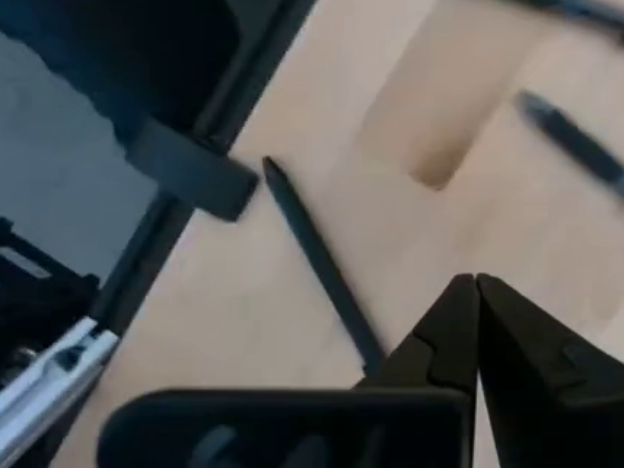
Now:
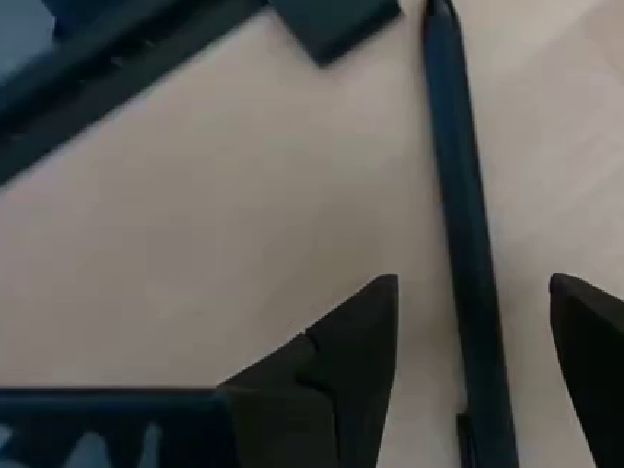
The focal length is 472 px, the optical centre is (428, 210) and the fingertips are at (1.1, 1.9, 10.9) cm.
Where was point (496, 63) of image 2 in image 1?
[315, 186]
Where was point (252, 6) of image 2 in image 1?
[191, 206]
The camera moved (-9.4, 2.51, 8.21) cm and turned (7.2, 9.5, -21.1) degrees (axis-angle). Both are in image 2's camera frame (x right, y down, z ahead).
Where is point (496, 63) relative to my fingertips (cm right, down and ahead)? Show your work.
Same point in image 1: (315, 186)
Lens distortion: small
Without the rotation = (315, 186) rotated by (-7.2, -9.5, 21.1) degrees = (237, 189)
Parallax in x = 237 - 496 = -259 px
Pixels from centre = 237 - 428 = -191 px
Depth = (focal length * move right - pixels from centre * move ahead) / parallax = (472 * (-9.4) - (-191) * 8.21) / (-259) = (-4436.8 - (-1568.11)) / (-259) = -2868.69 / (-259) = 11.1 cm
Right of the camera = (x - centre x) * depth / focal length = (496 - 428) * 11.1 / 472 = 1.6 cm
Down from the camera = (y - centre y) * depth / focal length = (63 - 210) * 11.1 / 472 = -3.5 cm
Offset = (right, down, depth) - fingertips = (1.6, -3.5, 11.1) - (1.1, 1.9, 10.9) = (0.5, -5.4, 0.2) cm
Would closing now pinch that exact spot? no
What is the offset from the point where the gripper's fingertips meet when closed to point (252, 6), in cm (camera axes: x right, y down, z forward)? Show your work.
Same point in image 1: (191, 206)
Lens distortion: small
Without the rotation = (191, 206) rotated by (-7.2, -9.5, 21.1) degrees = (95, 158)
Parallax in x = 95 - 252 = -157 px
Pixels from centre = 95 - 428 = -333 px
Depth = (focal length * move right - pixels from centre * move ahead) / parallax = (472 * (-9.4) - (-333) * 8.21) / (-157) = (-4436.8 - (-2733.93)) / (-157) = -1702.87 / (-157) = 10.8 cm
Right of the camera = (x - centre x) * depth / focal length = (252 - 428) * 10.8 / 472 = -4.0 cm
Down from the camera = (y - centre y) * depth / focal length = (6 - 210) * 10.8 / 472 = -4.7 cm
Offset = (right, down, depth) - fingertips = (-4.0, -4.7, 10.8) - (1.1, 1.9, 10.9) = (-5.1, -6.6, -0.1) cm
Would closing now pinch that exact spot? no
